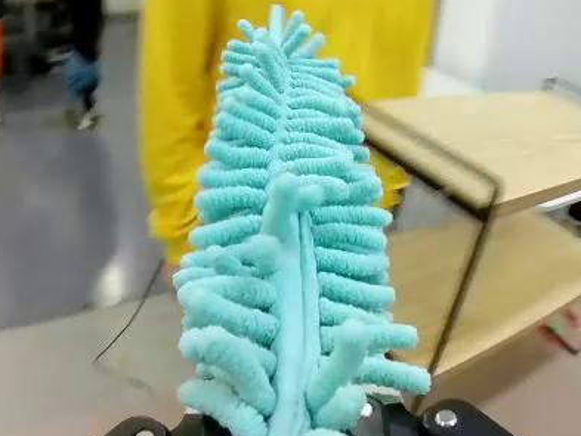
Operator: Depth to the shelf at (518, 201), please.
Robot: The distance between the lens and the shelf at (518, 201) is 38.0 centimeters.
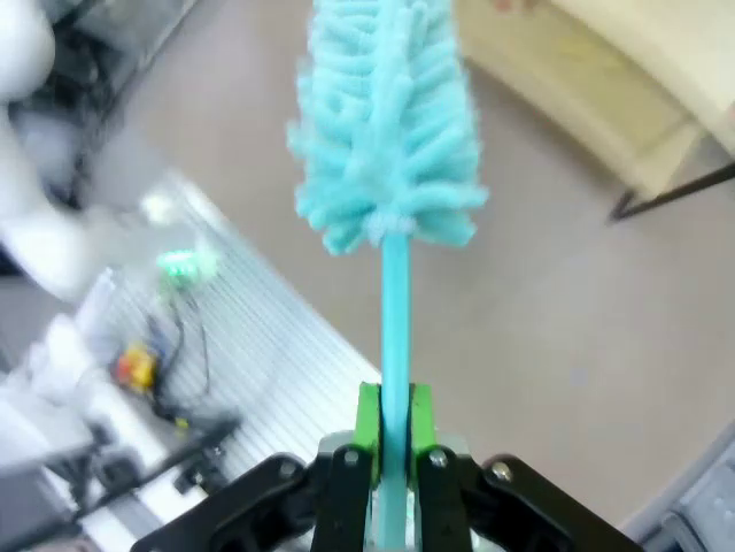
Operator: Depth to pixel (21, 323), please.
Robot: The distance between the lens and pixel (21, 323) is 171.3 centimeters.
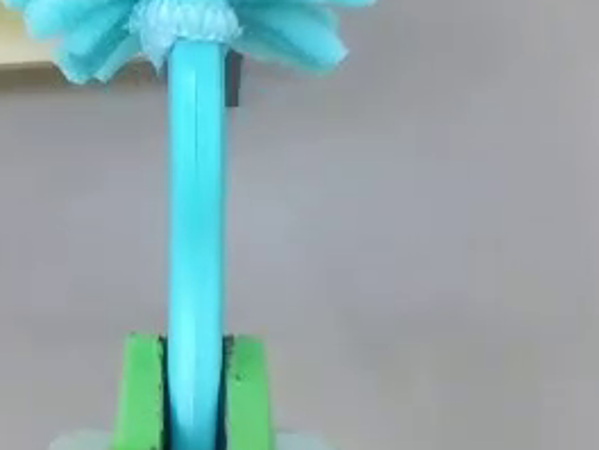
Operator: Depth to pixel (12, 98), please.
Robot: The distance between the lens and pixel (12, 98) is 57.8 centimeters.
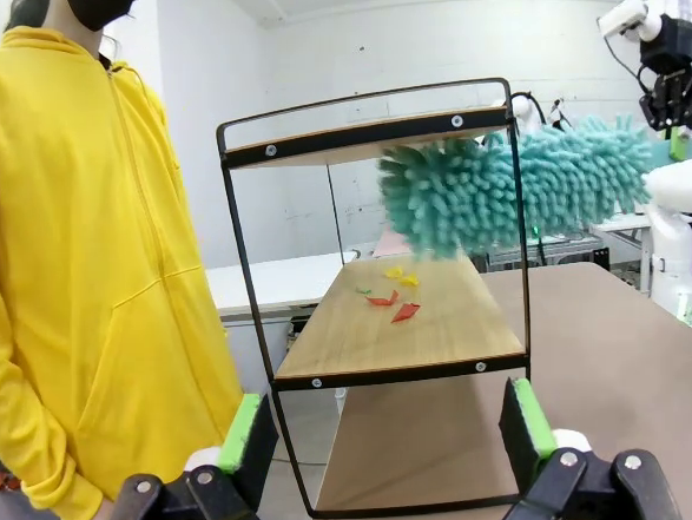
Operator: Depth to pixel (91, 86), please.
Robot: The distance between the lens and pixel (91, 86) is 43.8 centimeters.
